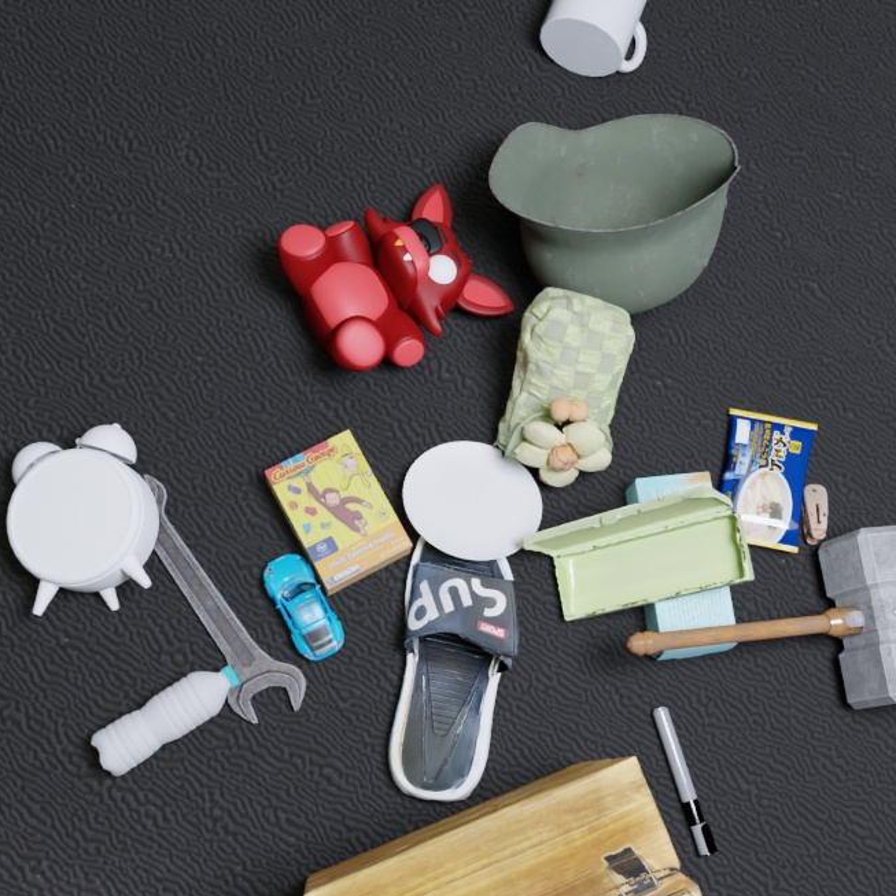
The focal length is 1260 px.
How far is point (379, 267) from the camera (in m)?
1.153
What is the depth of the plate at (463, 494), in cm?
120.5
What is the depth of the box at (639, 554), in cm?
114.5
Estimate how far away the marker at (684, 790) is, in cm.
118.1
